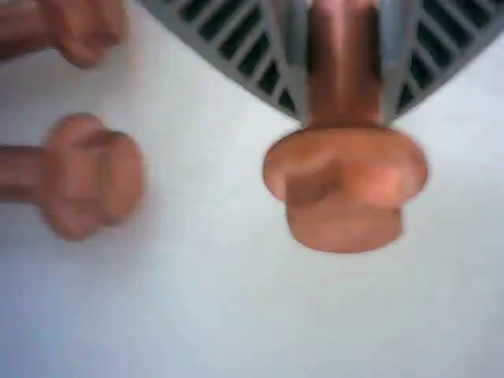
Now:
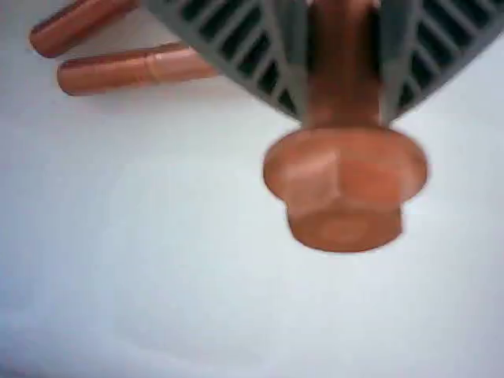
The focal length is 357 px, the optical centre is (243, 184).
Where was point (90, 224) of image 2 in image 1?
[175, 103]
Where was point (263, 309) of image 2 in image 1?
[358, 262]
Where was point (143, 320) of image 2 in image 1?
[214, 235]
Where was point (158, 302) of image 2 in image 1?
[237, 220]
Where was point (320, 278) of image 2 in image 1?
[445, 247]
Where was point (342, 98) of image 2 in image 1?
moved
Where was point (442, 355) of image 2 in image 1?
out of view
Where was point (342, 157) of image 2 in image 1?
moved
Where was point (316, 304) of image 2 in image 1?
[424, 274]
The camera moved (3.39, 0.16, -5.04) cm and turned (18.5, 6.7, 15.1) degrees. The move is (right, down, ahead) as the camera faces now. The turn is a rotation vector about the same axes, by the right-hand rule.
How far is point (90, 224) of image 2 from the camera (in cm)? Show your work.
Match in image 1: (175, 103)
Lens distortion: small
Without the rotation = (175, 103) rotated by (-18.5, -6.7, -15.1) degrees = (128, 244)
Parallax in x = 128 - 90 = 38 px
Pixels from centre = 128 - 243 = -115 px
Depth = (focal length * move right - pixels from centre * move ahead) / parallax = (357 * 3.39 - (-115) * (-5.04)) / 38 = (1210.23 - 579.6) / 38 = 630.63 / 38 = 16.6 cm
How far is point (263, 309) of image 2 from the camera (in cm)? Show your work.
Match in image 1: (358, 262)
Lens distortion: small
Without the rotation = (358, 262) rotated by (-18.5, -6.7, -15.1) degrees = (358, 358)
Parallax in x = 358 - 263 = 95 px
Pixels from centre = 358 - 243 = 115 px
Depth = (focal length * move right - pixels from centre * move ahead) / parallax = (357 * 3.39 - 115 * (-5.04)) / 95 = (1210.23 - (-579.6)) / 95 = 1789.83 / 95 = 18.8 cm
